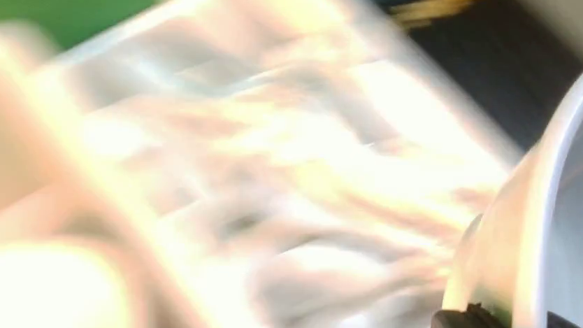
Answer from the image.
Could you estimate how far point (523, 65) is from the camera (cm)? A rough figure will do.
roughly 53 centimeters
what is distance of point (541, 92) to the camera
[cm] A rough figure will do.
roughly 52 centimeters
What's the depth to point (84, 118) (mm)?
roughly 427 millimeters
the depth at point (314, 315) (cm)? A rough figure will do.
roughly 38 centimeters
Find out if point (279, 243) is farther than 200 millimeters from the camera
yes
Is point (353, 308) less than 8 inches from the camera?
no
